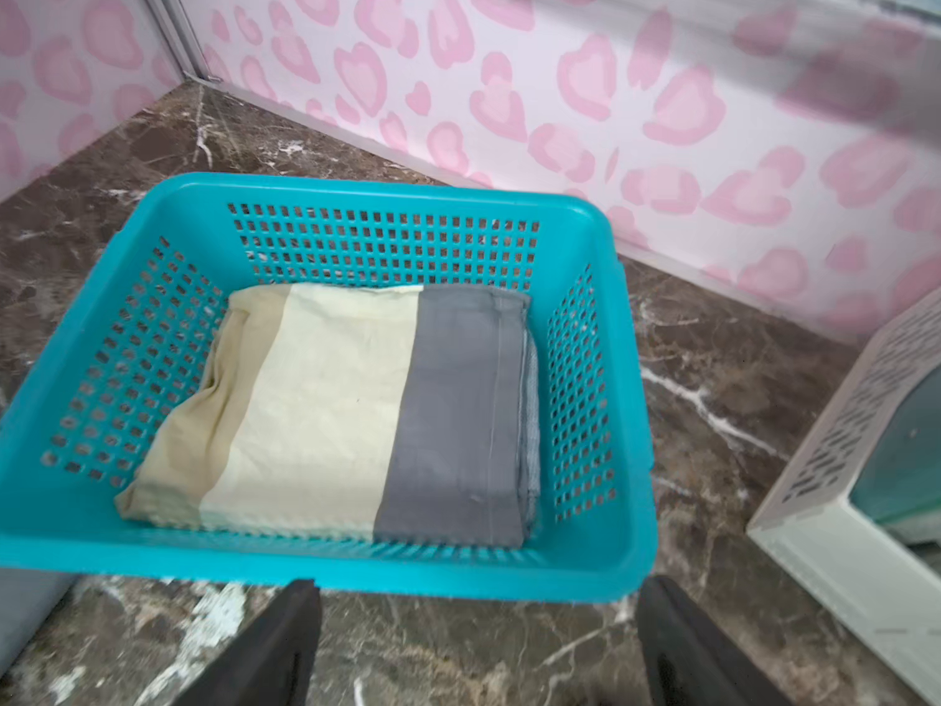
Where in the image can you see any basket?
x=371, y=190
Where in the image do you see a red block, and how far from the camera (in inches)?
I don't see any red block in this image.
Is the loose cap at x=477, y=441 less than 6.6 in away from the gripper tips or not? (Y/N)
This image doesn't seem to have a loose cap in it.
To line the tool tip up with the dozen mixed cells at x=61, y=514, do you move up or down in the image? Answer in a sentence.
I can't tell, because I don't see any dozen mixed cells.
